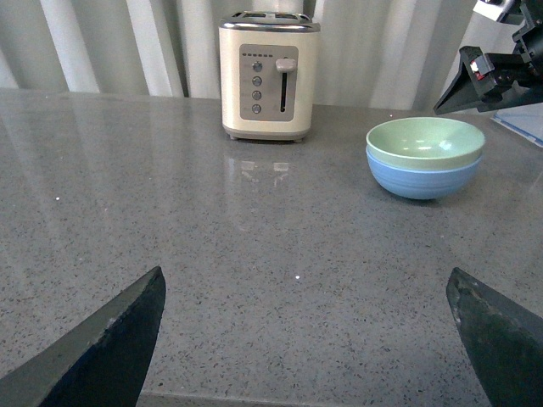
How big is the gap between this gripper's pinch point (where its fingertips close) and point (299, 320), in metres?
0.177

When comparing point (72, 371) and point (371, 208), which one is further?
point (371, 208)

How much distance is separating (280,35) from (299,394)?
0.440 m

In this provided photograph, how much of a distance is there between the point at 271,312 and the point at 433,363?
12.3 cm

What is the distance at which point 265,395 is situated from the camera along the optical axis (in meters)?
0.215

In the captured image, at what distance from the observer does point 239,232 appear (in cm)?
36.0

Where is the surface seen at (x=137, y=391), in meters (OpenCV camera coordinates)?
(-0.034, 0.047, 0.086)

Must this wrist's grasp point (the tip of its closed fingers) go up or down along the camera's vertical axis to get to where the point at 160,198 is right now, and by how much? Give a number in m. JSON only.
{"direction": "up", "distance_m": 0.033}

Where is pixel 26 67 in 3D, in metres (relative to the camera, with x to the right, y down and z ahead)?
(-0.579, -0.335, 0.794)

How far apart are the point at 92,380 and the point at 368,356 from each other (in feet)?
0.709

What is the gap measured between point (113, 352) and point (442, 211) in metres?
0.414

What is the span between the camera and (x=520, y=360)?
7.5cm

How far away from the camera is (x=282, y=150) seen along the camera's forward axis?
55.0cm

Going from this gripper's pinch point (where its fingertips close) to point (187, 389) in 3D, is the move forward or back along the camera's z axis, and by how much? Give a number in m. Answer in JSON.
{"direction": "forward", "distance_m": 0.115}

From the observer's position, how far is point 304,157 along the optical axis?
0.530m

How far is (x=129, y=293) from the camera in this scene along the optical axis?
85mm

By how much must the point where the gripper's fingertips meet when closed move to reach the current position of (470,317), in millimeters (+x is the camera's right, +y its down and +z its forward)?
(44, 8, -12)

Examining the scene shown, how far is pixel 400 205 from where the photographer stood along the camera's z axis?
417 millimetres

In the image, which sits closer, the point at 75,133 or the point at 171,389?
the point at 171,389

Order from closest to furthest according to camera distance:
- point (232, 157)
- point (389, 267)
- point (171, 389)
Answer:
point (171, 389)
point (389, 267)
point (232, 157)

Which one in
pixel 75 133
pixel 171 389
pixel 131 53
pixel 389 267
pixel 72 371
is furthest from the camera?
pixel 131 53

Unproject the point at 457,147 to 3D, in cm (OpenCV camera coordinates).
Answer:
(24.0, -7.9, 43.4)

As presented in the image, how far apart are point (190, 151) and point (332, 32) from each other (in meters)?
0.406

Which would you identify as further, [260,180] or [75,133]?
[75,133]

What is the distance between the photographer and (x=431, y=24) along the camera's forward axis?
672mm

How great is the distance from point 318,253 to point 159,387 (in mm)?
183

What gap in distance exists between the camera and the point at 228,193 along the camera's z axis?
429 millimetres
